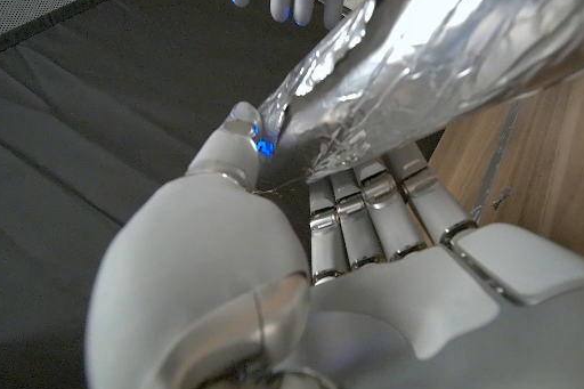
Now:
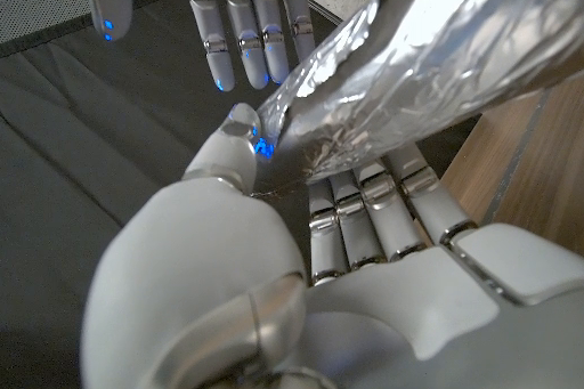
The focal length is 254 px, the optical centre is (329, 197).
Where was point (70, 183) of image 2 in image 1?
[63, 188]
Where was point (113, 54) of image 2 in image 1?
[88, 51]
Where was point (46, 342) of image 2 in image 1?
[62, 347]
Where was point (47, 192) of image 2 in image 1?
[40, 200]
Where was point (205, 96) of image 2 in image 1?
[191, 86]
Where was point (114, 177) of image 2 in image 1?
[108, 178]
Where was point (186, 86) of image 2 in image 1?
[169, 77]
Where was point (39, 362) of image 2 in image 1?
[58, 366]
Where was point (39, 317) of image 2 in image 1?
[51, 324]
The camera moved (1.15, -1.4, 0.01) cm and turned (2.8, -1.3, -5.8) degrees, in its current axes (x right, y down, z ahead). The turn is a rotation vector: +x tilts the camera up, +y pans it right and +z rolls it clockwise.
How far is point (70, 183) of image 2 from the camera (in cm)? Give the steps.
Same point in image 1: (63, 188)
Lens distortion: small
With the camera's turn undone = (63, 188) rotated by (-2.8, 1.3, 5.8) degrees = (77, 175)
Disparity in y = 175 - 183 = -8 px, too small to triangulate
Depth by eye ≈ 43.5 cm
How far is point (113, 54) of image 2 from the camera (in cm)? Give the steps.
Same point in image 1: (88, 51)
Lens distortion: small, but non-square pixels can throw off triangulation
Depth by eye ≈ 55.9 cm
